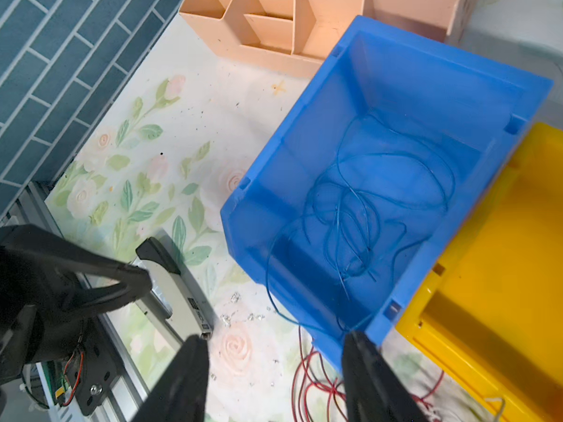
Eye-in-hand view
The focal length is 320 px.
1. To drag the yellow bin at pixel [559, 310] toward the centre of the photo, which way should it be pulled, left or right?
Left.
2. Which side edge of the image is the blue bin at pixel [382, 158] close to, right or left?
Right.
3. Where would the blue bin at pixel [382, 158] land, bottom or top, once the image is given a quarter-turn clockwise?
Bottom.
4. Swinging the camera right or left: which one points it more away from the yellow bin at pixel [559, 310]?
Left.
